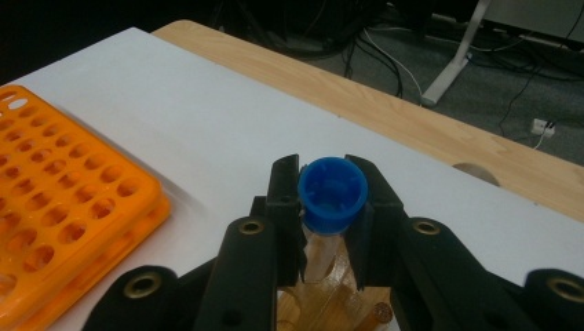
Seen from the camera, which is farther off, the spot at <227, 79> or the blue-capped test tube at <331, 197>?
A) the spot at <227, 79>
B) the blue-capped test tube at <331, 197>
A) the spot at <227, 79>
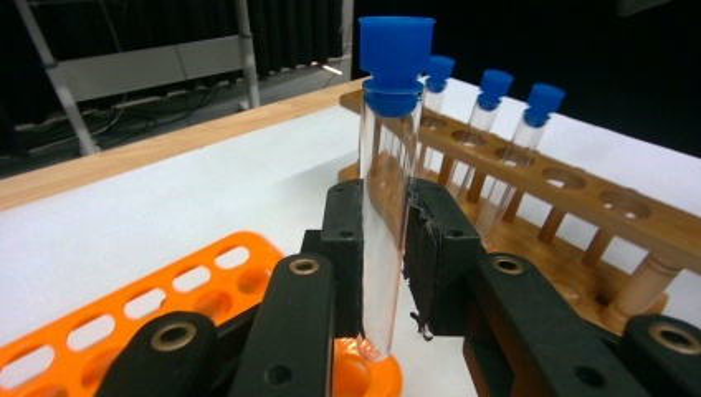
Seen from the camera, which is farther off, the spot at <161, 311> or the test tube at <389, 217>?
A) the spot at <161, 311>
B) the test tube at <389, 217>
A) the spot at <161, 311>
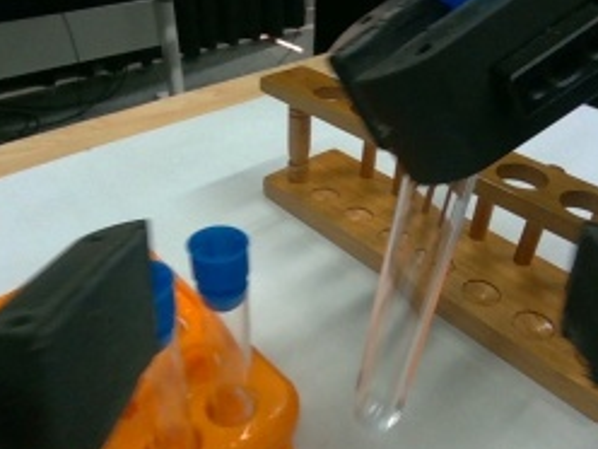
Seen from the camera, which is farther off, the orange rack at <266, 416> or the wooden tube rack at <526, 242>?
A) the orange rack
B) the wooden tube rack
B) the wooden tube rack
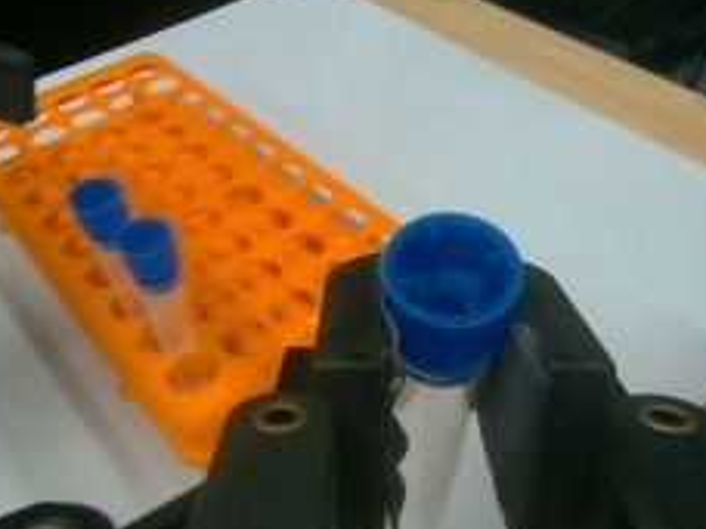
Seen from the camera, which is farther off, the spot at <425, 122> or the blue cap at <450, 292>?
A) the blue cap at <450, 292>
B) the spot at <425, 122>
B) the spot at <425, 122>
